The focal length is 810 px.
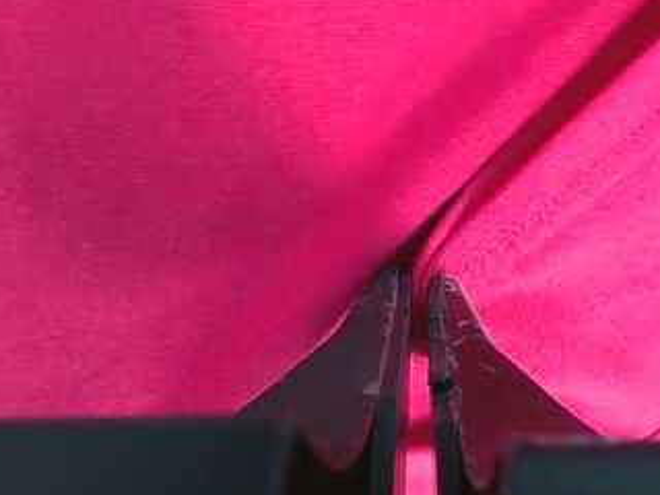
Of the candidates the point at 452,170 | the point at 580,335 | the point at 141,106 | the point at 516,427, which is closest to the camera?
the point at 516,427

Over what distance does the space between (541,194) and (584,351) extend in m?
0.04

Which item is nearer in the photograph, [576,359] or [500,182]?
[500,182]

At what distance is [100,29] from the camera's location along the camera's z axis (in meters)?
0.12

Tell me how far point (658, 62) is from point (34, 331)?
0.401 ft

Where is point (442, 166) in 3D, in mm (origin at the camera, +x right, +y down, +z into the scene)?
(21, -15, 146)

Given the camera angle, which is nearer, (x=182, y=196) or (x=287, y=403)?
(x=287, y=403)

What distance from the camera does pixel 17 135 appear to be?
12.3 centimetres

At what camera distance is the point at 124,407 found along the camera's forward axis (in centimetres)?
14.7

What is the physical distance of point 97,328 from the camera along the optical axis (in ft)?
0.46

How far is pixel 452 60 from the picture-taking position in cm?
13.9

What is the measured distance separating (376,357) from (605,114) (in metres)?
0.08

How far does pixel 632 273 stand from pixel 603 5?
6.0cm

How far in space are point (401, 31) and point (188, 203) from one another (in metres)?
0.05

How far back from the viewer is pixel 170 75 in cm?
12.6

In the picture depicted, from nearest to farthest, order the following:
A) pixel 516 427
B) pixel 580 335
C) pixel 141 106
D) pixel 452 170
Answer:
1. pixel 516 427
2. pixel 141 106
3. pixel 452 170
4. pixel 580 335

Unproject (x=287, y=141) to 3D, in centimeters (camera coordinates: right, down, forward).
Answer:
(-0.7, -1.8, 13.7)

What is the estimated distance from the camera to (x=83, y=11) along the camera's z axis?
118mm

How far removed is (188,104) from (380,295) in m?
0.04

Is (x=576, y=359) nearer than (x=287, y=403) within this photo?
No

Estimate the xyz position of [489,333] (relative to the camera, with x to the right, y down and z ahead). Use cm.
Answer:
(2.3, 1.2, 11.2)

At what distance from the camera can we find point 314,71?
133mm

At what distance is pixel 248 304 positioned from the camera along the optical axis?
0.15m
